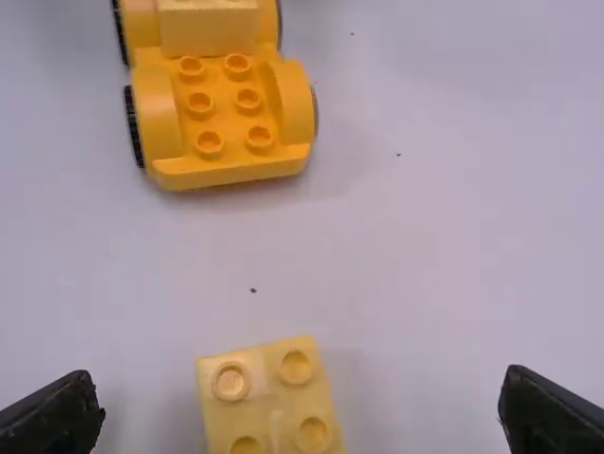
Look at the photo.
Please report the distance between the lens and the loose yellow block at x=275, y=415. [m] 0.098 m
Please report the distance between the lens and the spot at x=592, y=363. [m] 0.147 m
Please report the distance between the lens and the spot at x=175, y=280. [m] 0.130 m
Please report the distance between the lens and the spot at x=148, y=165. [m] 0.127 m
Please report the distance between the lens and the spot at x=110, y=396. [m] 0.111 m
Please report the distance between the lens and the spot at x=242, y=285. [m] 0.134 m
